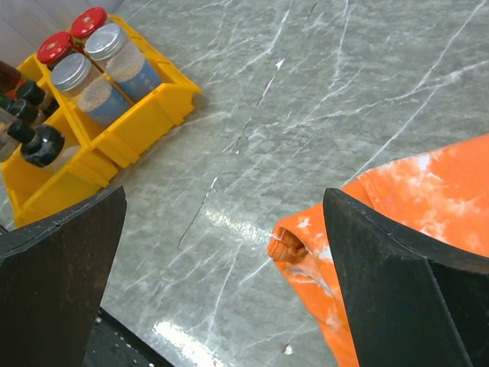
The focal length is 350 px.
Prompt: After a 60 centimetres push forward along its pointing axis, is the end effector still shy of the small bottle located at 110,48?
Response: no

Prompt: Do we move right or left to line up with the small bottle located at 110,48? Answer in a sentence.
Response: With respect to the fingers, the small bottle located at 110,48 is located on the left.

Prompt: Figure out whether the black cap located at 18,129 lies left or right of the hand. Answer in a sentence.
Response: In this image, the black cap located at 18,129 sits on the gripper's left.

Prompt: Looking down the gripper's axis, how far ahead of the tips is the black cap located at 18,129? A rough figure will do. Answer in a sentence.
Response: The black cap located at 18,129 lies ahead of the gripper tips, along the gripper axis, by 22 centimetres.

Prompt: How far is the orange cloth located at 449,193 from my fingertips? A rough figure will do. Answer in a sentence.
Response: The orange cloth sits 26 centimetres from the gripper's fingertips.

